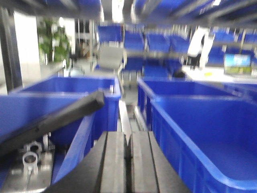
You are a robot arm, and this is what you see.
> When you look at this picture and think about how far things are from the camera, which would you say is nearer, the dark bar located at x=52, y=121 or the surface at x=53, y=17?
dark bar located at x=52, y=121
> When you look at this picture and think about how far things are from the camera, which would you say is nearer, the surface at x=166, y=142 or the surface at x=186, y=140?
surface at x=186, y=140
> When you look at this picture and think about how far things are from the camera, which would you say is nearer, the surface at x=227, y=116 or the surface at x=132, y=178?
surface at x=132, y=178
> When you look at this picture and think about how far things are from the camera, which would you say is nearer, the surface at x=155, y=131 or the surface at x=105, y=155?
surface at x=105, y=155
